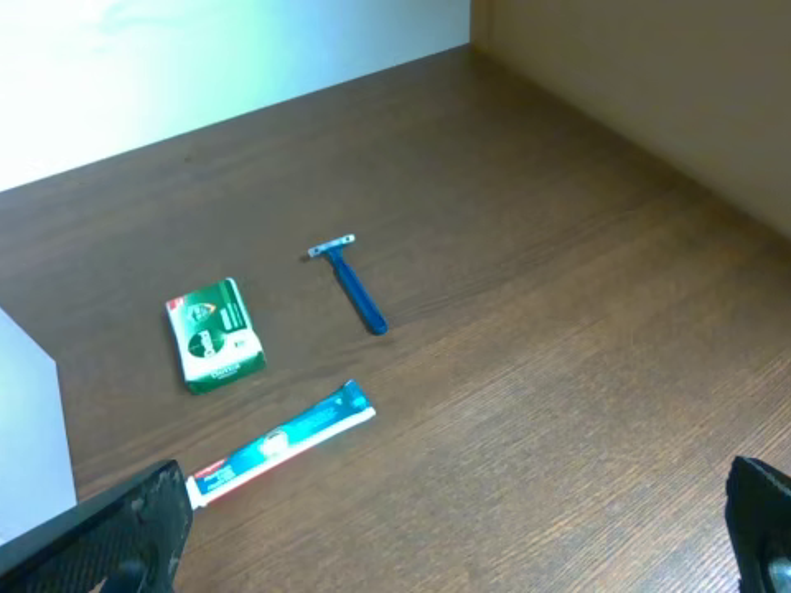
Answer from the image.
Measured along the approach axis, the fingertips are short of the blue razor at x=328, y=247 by 39.9 cm.
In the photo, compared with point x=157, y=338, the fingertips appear lower.
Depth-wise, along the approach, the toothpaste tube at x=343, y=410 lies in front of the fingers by 24.2 cm.
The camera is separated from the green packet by 40.2 cm.
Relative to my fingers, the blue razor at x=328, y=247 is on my left.
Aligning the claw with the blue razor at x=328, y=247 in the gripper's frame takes 11.0 cm to the left and 9.6 cm down.
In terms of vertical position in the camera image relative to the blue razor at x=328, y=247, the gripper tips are further down.
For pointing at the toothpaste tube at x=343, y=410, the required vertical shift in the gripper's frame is down.
